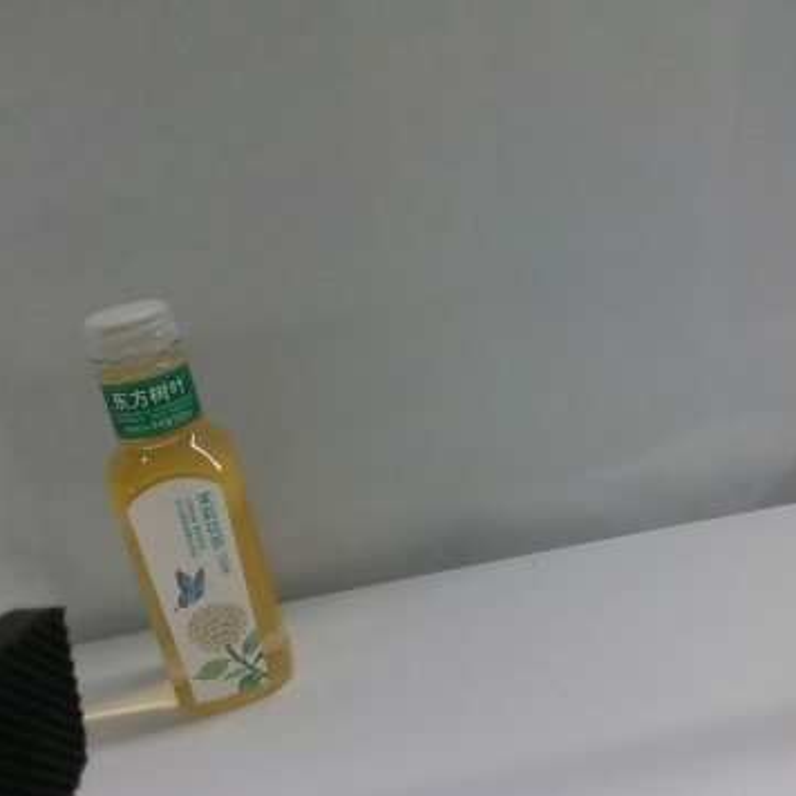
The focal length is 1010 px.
### Give me the longest visible dimension of the bottle. A rough figure will do.
0.21 m

### Can I get the width of the bottle? A rough figure will do.
0.06 m

